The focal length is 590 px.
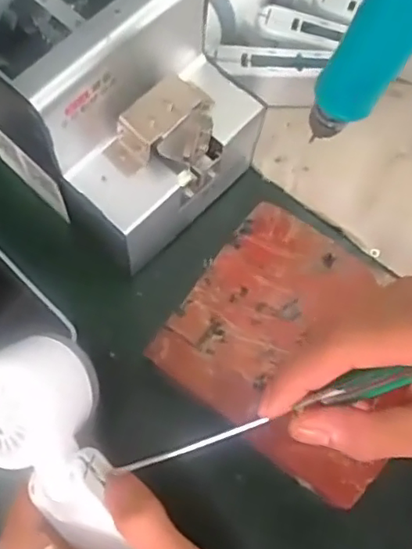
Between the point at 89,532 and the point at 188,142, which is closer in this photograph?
the point at 89,532

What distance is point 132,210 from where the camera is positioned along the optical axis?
1.127 feet

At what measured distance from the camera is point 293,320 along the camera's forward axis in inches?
14.39

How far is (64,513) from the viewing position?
30.0 centimetres

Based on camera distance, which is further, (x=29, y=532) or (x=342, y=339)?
(x=29, y=532)

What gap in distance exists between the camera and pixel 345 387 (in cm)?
27.0

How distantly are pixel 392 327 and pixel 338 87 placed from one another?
0.130 metres

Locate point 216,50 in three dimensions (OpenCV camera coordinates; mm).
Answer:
(6, -158, 422)

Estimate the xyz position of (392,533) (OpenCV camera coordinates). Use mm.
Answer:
(113, 159, 379)

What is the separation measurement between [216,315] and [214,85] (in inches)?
5.58

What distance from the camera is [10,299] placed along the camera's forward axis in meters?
0.391

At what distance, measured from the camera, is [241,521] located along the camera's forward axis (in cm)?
37.5

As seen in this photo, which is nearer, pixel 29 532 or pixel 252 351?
pixel 29 532

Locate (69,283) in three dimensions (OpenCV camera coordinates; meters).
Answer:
(-0.095, 0.006, 0.405)

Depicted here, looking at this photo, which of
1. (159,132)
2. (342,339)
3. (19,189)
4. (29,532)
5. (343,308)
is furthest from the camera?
(19,189)

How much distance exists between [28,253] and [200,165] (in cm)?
14.0

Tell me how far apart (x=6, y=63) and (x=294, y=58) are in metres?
0.198

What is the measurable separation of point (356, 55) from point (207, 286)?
6.05 inches

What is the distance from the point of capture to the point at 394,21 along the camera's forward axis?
263 mm

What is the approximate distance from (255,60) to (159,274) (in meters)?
0.164

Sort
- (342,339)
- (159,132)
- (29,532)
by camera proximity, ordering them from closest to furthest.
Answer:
1. (342,339)
2. (29,532)
3. (159,132)

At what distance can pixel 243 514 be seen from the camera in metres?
0.379

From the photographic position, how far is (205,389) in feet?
1.143
